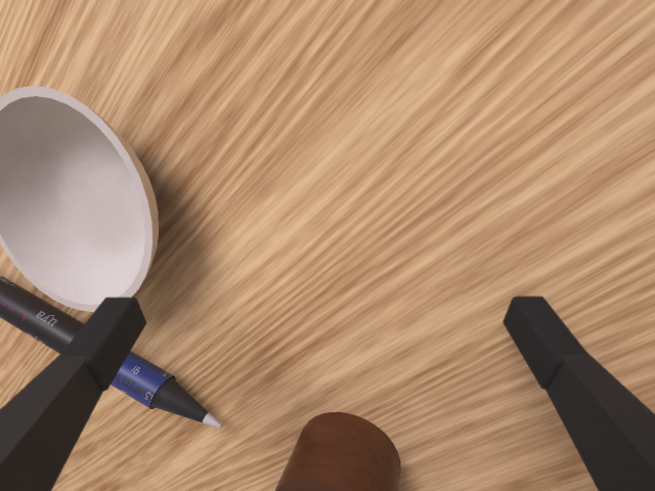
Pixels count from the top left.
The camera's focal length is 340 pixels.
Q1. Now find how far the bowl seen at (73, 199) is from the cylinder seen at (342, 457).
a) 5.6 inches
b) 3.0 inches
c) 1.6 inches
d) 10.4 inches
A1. a) 5.6 inches

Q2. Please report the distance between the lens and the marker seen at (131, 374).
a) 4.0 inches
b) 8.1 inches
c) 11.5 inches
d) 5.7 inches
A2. d) 5.7 inches

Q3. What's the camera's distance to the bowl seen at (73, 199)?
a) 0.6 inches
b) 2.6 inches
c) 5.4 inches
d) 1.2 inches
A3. c) 5.4 inches

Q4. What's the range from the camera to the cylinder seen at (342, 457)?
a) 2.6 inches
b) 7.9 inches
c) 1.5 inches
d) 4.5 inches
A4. d) 4.5 inches

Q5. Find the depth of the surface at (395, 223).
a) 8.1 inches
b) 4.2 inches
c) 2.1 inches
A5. b) 4.2 inches

